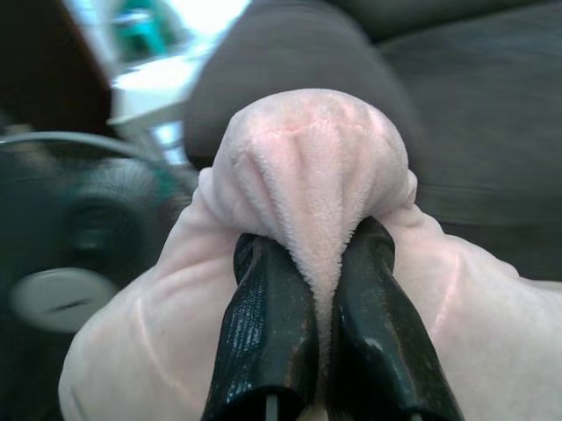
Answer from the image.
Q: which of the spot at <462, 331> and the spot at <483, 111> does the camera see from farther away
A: the spot at <483, 111>
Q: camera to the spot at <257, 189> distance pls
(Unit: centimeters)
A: around 7.1 centimeters
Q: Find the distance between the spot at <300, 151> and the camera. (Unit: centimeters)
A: around 7.2 centimeters
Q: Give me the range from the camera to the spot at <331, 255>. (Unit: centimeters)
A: around 6.5 centimeters
